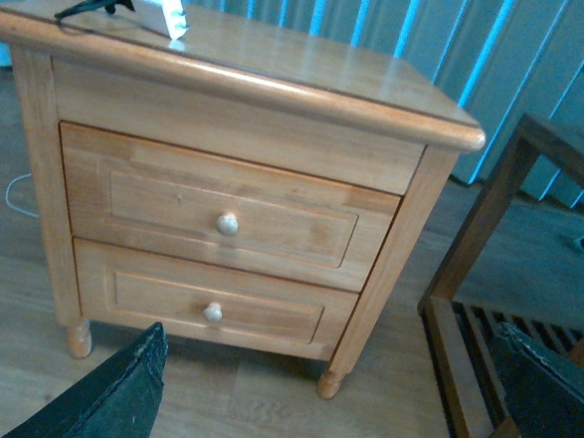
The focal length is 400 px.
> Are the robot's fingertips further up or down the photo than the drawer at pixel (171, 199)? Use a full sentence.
In the photo, the robot's fingertips appear further down.
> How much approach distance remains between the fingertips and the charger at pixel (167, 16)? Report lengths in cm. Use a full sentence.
For the fingertips to be even with the charger at pixel (167, 16), the arm must advance 35.8 centimeters.
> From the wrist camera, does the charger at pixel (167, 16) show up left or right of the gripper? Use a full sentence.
From the hand's current position, the charger at pixel (167, 16) is to the left.
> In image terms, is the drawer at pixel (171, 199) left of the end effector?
yep
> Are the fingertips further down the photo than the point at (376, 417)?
Nope.
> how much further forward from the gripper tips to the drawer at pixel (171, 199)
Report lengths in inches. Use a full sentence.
The approach-axis offset between the TCP and the drawer at pixel (171, 199) is 13.3 inches.
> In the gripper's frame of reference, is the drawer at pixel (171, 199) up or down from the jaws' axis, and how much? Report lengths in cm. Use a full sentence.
The up/down offset of the drawer at pixel (171, 199) from the tool axis, in the tool frame, is 11.3 centimeters down.
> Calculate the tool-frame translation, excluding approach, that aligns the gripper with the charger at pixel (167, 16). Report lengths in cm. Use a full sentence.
To center the charger at pixel (167, 16) on the tool axis, the gripper moves 12.7 centimeters left and 7.0 centimeters up.
